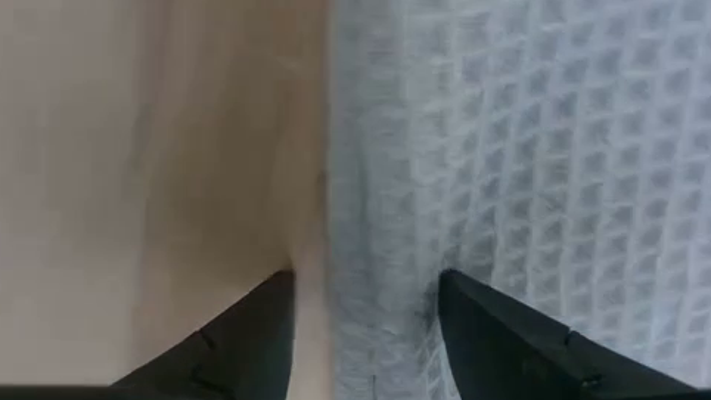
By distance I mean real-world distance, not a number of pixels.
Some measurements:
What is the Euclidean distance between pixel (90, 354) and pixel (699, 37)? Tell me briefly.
Best guess: 152 mm.
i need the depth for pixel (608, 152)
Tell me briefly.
I'd say 110 mm.
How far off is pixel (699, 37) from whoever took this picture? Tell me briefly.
Its depth is about 106 mm.
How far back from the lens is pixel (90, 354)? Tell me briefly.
Somewhere near 107 mm.
